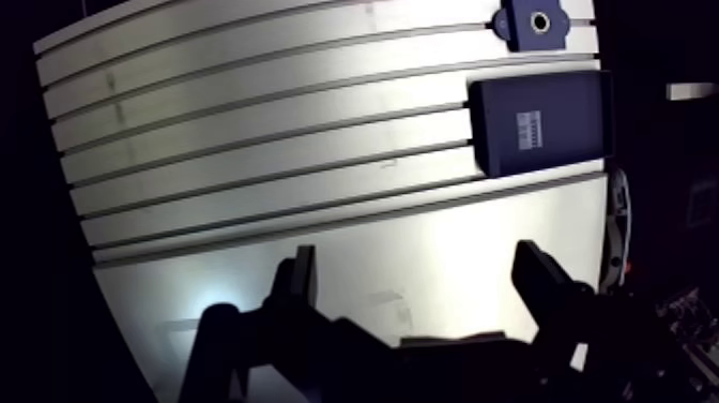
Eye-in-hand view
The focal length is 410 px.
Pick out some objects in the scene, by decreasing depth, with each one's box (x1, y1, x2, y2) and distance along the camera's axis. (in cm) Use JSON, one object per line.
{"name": "dark blue box", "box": [469, 71, 613, 178], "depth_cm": 50.4}
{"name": "blue mounting block", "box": [493, 0, 570, 51], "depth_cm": 44.4}

